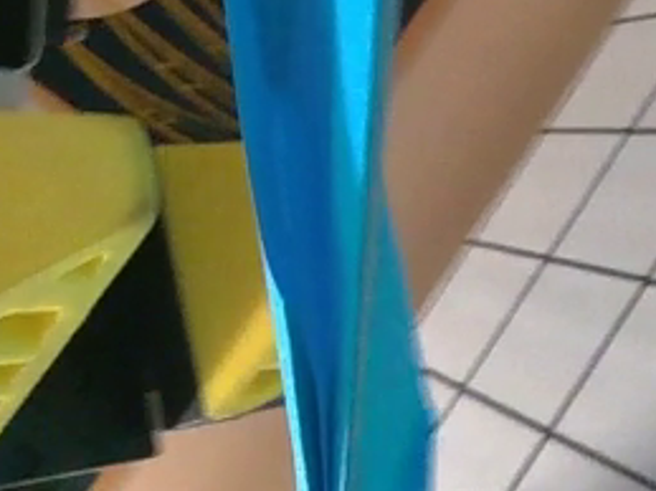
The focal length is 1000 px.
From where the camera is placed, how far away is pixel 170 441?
2.467ft

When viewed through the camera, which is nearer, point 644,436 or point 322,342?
point 322,342

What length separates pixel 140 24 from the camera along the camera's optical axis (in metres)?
0.725

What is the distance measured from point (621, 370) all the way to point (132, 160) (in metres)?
0.438

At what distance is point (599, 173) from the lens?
65.9 centimetres

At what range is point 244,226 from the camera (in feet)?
0.617

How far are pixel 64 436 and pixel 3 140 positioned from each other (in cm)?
8.0

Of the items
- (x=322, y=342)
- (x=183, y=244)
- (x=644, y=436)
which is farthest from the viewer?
(x=644, y=436)

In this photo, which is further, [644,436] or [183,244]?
[644,436]

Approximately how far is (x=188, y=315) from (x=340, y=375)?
0.114 meters

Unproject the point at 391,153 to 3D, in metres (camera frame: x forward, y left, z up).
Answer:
(0.793, -0.049, 0.072)

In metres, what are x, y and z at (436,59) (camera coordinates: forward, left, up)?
(0.798, -0.085, 0.146)

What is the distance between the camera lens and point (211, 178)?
7.69 inches

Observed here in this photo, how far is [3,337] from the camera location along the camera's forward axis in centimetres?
14.3

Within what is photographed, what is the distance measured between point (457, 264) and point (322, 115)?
65.3 cm

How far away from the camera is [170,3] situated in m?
0.730

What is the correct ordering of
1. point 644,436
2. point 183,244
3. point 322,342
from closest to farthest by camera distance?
point 322,342, point 183,244, point 644,436

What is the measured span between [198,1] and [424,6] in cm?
17.8

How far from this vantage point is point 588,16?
2.751ft

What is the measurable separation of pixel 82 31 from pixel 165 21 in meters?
0.061

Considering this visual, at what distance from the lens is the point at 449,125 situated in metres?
0.805

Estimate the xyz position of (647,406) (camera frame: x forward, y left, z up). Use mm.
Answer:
(495, -158, -80)
